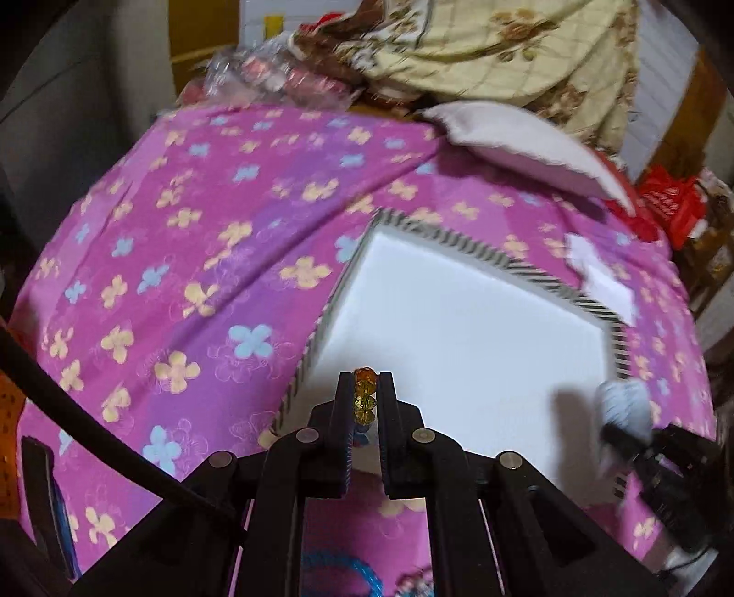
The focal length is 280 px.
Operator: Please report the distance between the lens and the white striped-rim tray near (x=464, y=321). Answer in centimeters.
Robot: around 25.7 cm
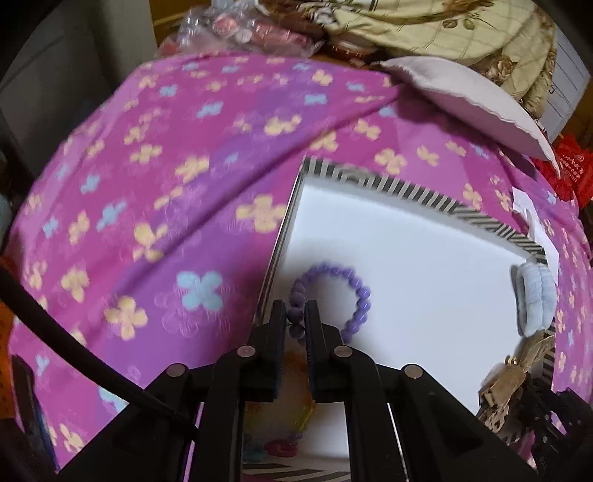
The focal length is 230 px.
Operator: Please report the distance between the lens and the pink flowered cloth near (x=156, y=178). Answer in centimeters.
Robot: around 20.8 cm
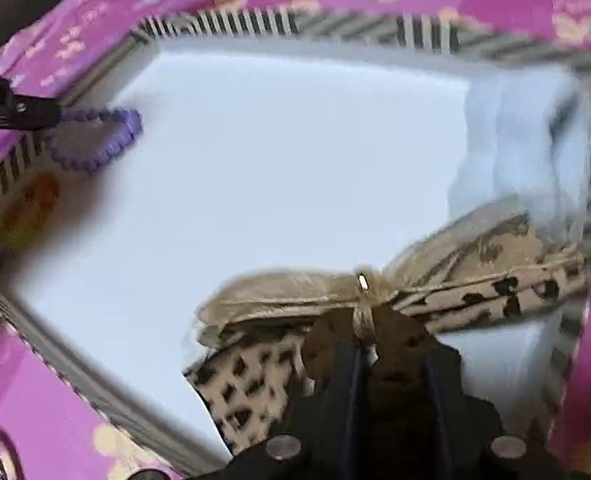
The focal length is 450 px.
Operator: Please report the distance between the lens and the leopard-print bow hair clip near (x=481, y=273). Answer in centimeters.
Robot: around 13.4 cm
